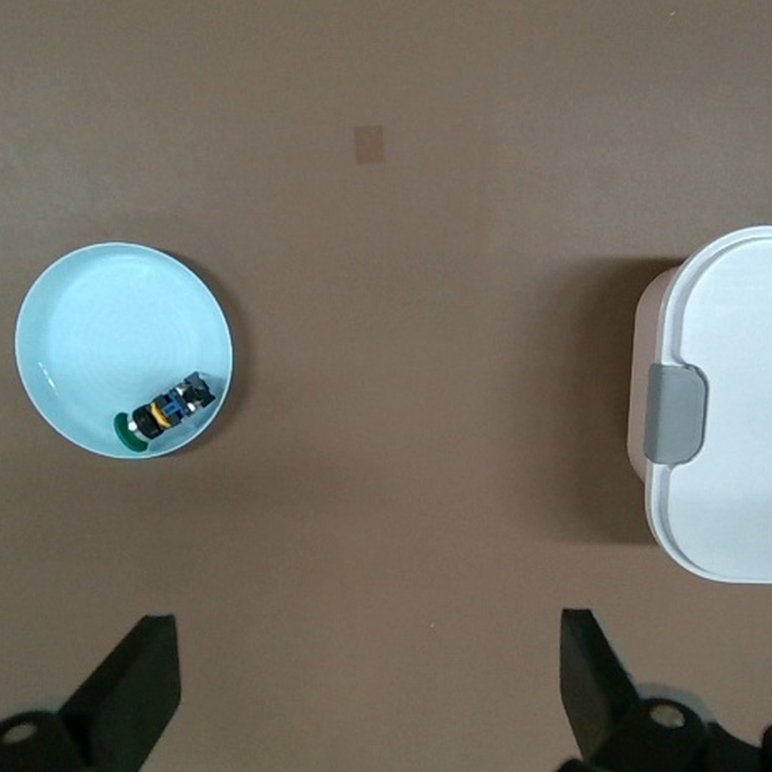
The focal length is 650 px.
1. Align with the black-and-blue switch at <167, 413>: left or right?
Left
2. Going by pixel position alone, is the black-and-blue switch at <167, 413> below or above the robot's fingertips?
Above
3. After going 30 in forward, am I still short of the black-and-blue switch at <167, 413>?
No
